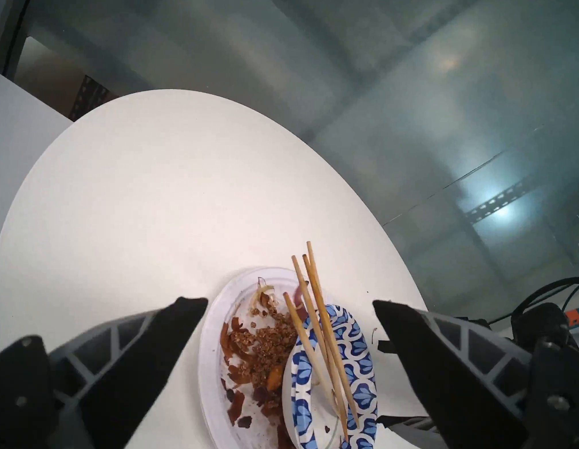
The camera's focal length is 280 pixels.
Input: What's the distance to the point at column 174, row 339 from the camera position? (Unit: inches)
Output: 3.4 in.
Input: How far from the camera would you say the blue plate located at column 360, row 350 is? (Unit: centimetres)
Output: 33.3 cm.
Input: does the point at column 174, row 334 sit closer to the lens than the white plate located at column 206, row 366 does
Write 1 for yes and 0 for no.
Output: 1
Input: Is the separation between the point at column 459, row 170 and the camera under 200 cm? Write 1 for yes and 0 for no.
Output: 1
